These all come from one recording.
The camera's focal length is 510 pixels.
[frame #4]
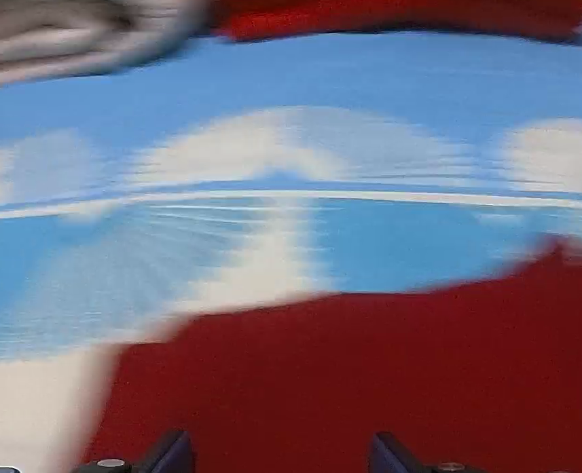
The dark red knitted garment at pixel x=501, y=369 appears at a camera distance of 0.196 m.
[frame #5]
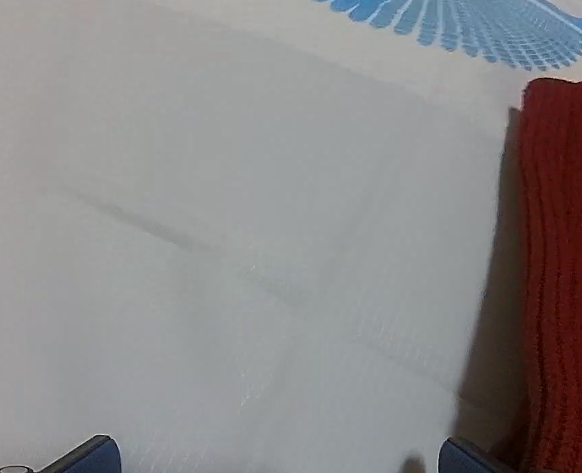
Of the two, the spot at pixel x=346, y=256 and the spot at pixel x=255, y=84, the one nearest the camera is the spot at pixel x=346, y=256.
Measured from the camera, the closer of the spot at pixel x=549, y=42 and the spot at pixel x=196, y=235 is the spot at pixel x=196, y=235.
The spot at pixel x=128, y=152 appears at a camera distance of 0.219 m.
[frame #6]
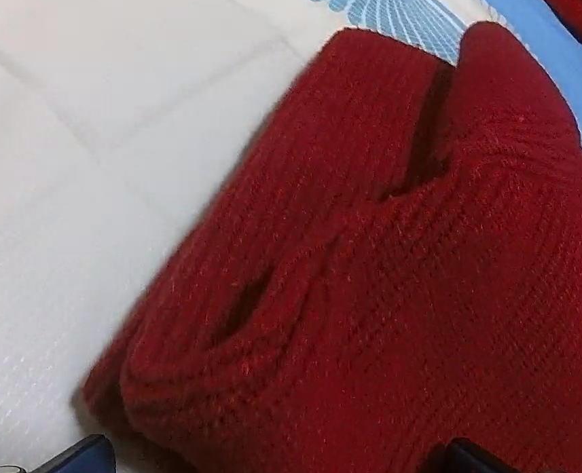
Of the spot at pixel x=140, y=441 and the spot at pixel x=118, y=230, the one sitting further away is the spot at pixel x=118, y=230.
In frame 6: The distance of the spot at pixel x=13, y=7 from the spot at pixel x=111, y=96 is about 0.077 m.
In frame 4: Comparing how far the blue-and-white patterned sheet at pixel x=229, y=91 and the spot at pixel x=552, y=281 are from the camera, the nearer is the spot at pixel x=552, y=281.
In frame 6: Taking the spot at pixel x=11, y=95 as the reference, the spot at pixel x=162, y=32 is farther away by 0.055 m.
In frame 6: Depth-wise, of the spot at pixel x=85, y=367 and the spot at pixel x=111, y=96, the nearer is the spot at pixel x=85, y=367.
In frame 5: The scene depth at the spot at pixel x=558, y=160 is 0.225 m.
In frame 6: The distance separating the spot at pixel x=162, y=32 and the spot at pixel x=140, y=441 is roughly 0.191 m.
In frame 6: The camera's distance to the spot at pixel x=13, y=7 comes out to 0.203 m.
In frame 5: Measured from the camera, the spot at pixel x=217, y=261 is 0.197 m away.
